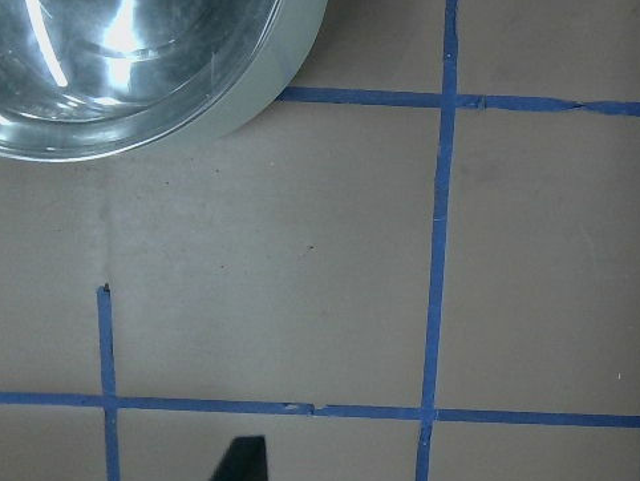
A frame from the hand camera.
**Which direction and how far sideways to align the fingertips with the lid?
1: 184 mm left
2: 184 mm right**
1

**Seen from my wrist camera, is the lid above or below my line, and how far?
1: 161 mm down
2: 161 mm up**
2

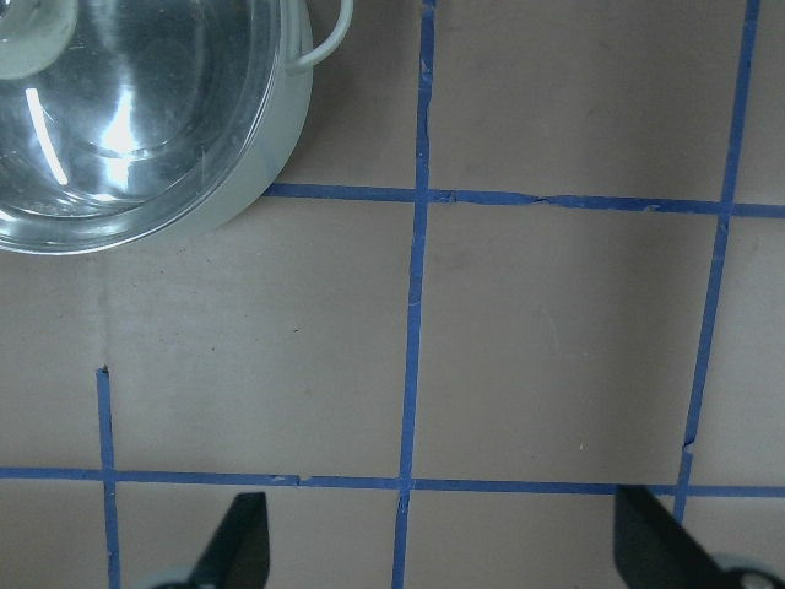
**Which direction and how far sideways to align the fingertips with the lid?
1: 187 mm right
2: 187 mm left**
2

**Seen from my wrist camera, is the lid above or below my line, and how far?
1: 162 mm up
2: 162 mm down**
1

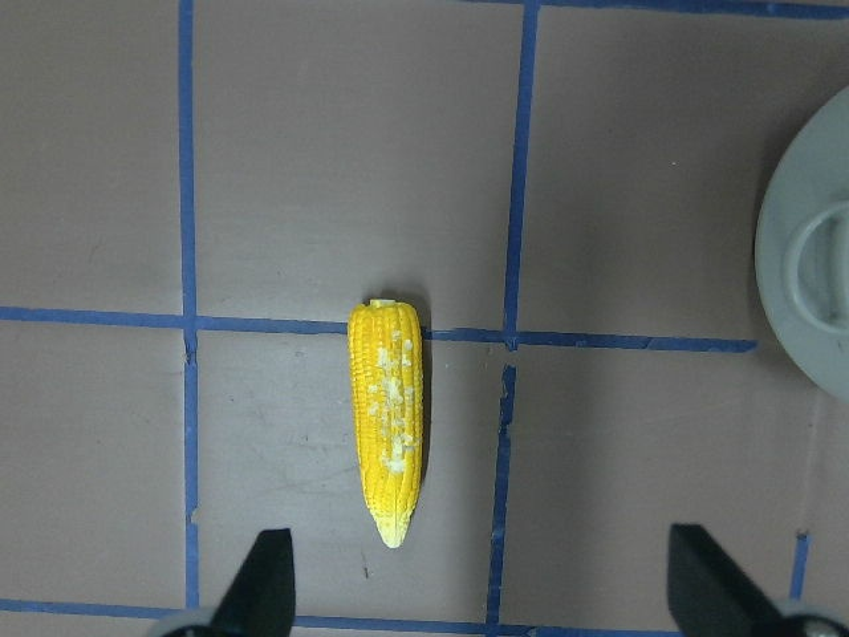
**Which direction and how far sideways to align the fingertips with the corn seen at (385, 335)?
1: 43 mm right
2: 43 mm left**
2

**Seen from my wrist camera, is the corn above or below my line, and how far?**
20 mm up

